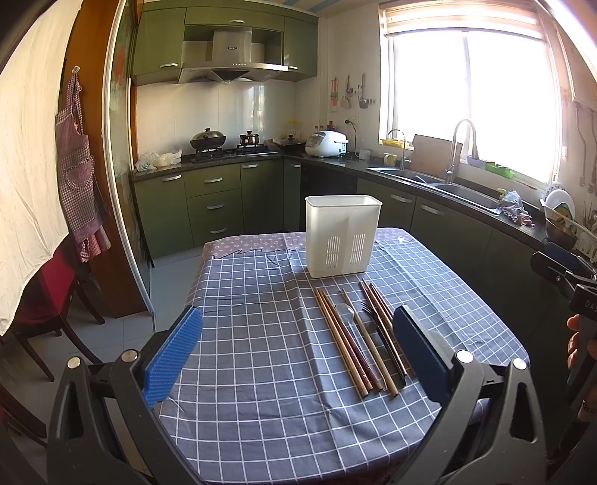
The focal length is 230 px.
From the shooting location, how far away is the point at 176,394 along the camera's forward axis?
22.4cm

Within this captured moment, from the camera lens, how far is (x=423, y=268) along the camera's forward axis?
1.637ft

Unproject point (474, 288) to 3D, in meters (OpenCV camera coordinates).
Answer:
(0.775, 0.191, 0.770)

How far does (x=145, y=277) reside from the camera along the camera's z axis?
1.337 metres

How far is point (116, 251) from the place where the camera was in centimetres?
98.7

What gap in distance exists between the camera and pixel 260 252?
1.856ft

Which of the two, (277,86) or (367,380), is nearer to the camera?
(367,380)

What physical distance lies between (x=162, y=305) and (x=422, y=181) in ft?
5.870

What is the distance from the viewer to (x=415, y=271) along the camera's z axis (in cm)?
48.9

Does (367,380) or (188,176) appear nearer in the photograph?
(367,380)

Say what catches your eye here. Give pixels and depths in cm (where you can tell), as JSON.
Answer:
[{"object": "white slotted utensil holder", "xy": [343, 237], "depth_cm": 43.2}, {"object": "spoon", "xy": [344, 311], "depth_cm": 38.3}, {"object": "red chair", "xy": [49, 291]}, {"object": "dark fork", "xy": [369, 309], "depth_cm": 38.4}, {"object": "blue-grey checked cloth", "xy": [261, 335], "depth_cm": 33.4}]

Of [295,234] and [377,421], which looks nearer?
[377,421]

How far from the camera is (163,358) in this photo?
6.7 centimetres

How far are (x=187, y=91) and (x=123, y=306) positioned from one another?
6.290ft

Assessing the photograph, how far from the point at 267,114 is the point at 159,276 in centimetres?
191.0

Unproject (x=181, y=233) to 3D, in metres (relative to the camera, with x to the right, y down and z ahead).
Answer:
(-0.947, -0.088, 1.719)

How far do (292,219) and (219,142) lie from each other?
946mm

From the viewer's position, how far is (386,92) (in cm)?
147.1
